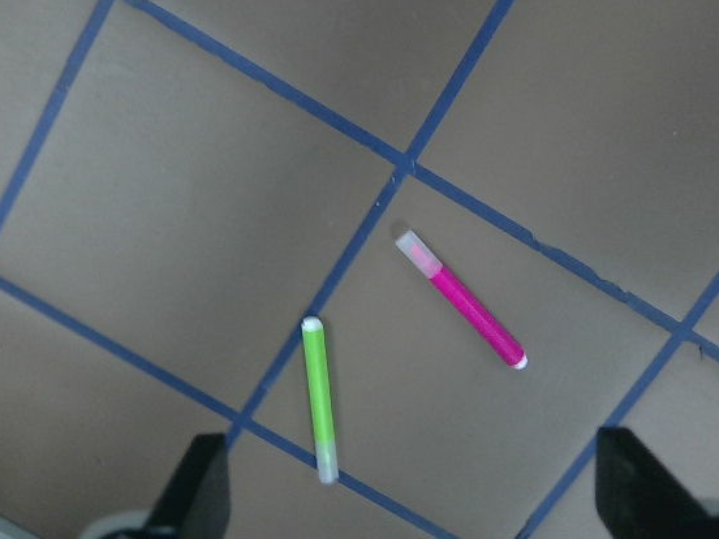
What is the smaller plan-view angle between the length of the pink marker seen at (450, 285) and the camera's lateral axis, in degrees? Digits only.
47
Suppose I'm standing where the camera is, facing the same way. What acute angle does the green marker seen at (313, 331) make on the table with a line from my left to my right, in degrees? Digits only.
85
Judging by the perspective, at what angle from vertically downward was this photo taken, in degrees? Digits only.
15
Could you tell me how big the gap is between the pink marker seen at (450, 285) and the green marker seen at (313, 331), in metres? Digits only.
0.080
